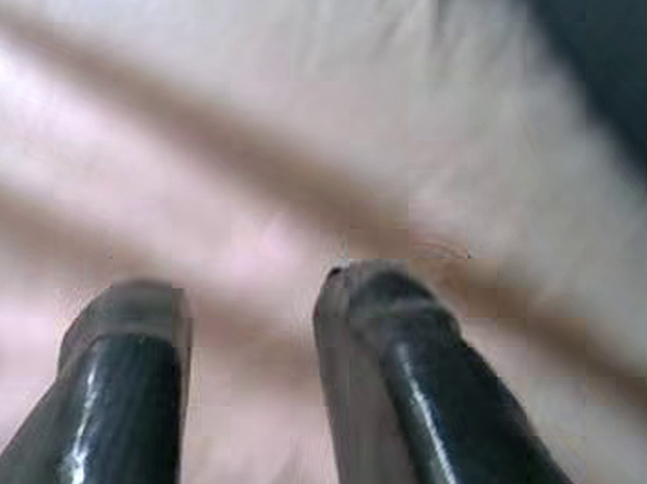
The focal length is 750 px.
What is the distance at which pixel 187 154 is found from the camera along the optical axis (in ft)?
0.775

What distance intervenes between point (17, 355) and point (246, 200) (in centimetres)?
9.3

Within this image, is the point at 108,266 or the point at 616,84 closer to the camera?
the point at 108,266

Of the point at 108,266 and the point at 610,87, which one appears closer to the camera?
the point at 108,266

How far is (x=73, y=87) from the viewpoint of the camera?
231 mm

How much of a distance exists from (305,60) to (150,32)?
62 mm

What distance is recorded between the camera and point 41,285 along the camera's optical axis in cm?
18.9

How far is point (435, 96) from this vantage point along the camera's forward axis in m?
0.319

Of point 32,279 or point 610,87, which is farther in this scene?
point 610,87

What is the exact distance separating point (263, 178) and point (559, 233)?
0.114m

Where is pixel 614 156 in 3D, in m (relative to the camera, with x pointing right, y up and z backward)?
(0.121, 0.036, -0.332)

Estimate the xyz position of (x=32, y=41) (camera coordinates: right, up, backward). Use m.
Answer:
(-0.097, 0.067, -0.242)

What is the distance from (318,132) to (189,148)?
0.055m

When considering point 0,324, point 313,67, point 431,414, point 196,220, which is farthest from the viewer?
point 313,67

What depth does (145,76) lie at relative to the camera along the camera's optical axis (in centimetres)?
24.4

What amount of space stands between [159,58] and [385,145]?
0.295 ft

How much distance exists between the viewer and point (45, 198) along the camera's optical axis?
0.203 metres

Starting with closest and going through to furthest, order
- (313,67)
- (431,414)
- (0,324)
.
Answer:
(431,414)
(0,324)
(313,67)

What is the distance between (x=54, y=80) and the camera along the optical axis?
231 millimetres

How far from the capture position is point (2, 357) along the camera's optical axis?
0.173 meters

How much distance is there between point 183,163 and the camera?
23.4 cm

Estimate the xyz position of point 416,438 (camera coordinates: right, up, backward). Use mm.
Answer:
(8, -17, -64)

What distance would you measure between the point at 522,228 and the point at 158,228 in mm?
139
